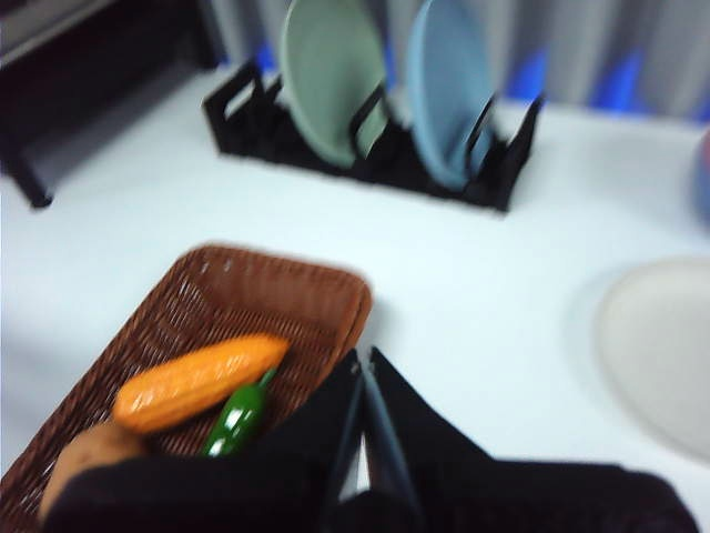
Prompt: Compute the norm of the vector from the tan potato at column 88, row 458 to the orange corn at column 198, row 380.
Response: About 3.4 in

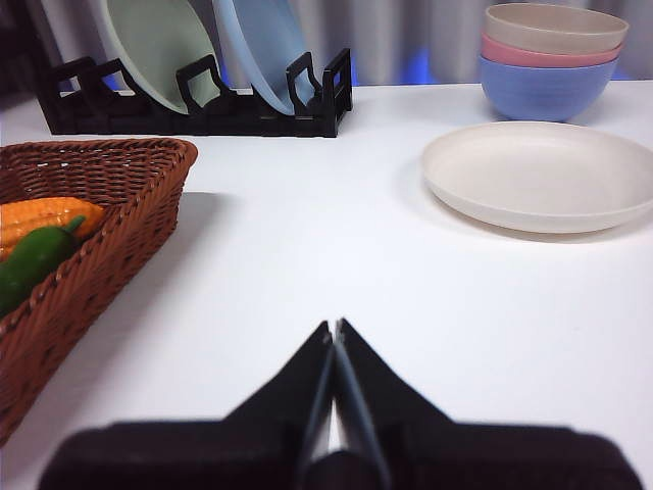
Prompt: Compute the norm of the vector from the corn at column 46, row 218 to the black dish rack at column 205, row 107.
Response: About 12.5 in

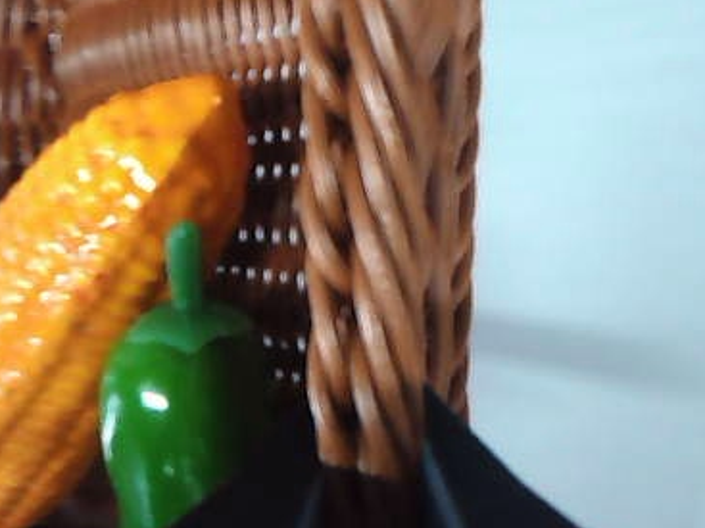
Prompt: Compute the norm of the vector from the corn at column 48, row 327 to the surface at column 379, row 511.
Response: About 3.6 in

